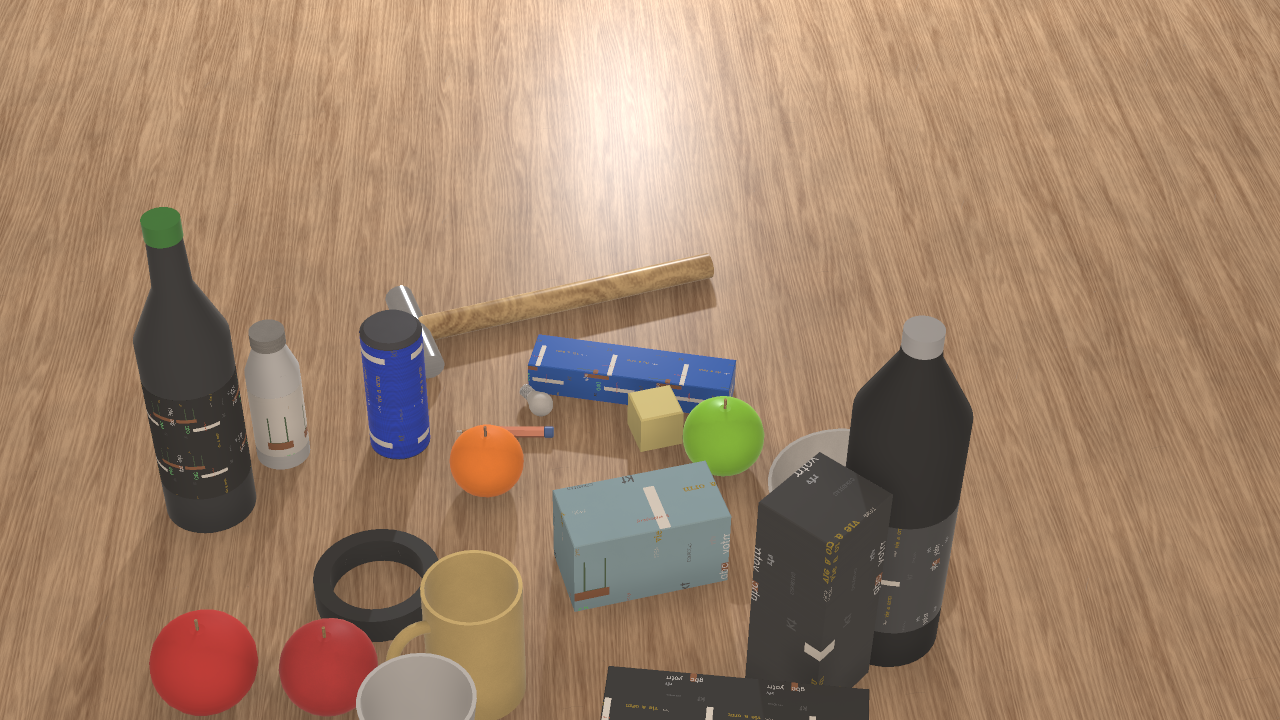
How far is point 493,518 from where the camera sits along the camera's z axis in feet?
5.395

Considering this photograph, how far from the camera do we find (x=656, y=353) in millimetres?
1761

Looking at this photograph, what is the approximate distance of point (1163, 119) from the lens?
83.93 inches

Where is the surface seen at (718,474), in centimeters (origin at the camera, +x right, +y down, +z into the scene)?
(6.8, 9.9, 166.7)

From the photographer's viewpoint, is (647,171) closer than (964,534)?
No

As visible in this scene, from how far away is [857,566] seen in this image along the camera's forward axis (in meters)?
1.402

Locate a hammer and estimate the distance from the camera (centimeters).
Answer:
(544, 301), 183.6 centimeters

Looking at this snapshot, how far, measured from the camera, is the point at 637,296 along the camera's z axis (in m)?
1.879

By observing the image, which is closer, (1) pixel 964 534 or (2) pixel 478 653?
(2) pixel 478 653

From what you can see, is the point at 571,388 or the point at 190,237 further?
the point at 190,237

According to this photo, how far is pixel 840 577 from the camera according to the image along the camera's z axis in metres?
1.387

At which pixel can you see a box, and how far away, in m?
[641,535], 1.528 m

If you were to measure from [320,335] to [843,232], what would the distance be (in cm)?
54.0

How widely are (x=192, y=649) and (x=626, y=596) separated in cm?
35.1

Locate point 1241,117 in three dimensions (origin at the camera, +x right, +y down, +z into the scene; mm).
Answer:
(668, -269, 2137)

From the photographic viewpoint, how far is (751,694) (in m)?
1.407

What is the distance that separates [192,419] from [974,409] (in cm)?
69.9

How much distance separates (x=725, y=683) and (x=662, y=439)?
339mm

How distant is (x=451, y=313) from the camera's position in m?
1.814
